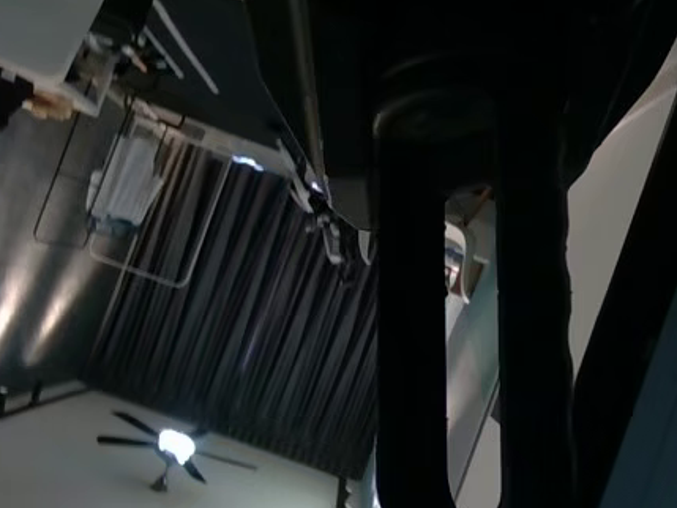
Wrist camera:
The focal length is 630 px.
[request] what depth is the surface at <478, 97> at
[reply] About 6.0cm.
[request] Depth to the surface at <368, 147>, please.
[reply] About 7.4cm.
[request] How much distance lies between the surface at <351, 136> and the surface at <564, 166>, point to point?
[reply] About 2.5cm.
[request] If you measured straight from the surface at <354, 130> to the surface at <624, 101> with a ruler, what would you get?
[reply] About 3.3cm.
